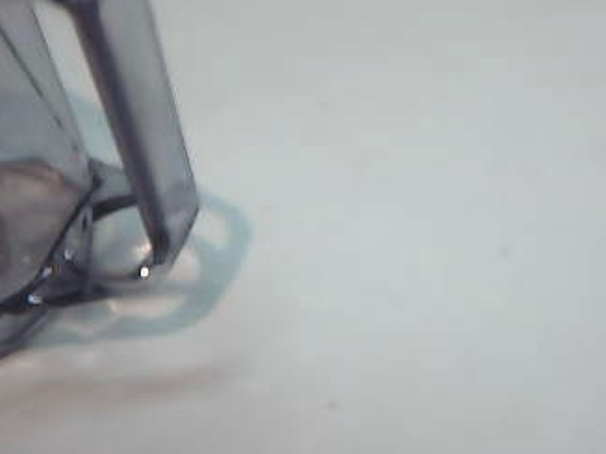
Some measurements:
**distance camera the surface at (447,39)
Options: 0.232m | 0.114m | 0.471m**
0.232m

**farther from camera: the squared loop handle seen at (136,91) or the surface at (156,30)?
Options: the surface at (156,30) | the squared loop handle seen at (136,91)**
the surface at (156,30)

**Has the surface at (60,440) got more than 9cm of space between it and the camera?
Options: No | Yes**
Yes

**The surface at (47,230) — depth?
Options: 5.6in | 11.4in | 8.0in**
8.0in

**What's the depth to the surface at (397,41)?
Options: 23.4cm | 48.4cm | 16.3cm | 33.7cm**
23.4cm

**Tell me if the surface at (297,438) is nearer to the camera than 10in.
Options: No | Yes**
Yes

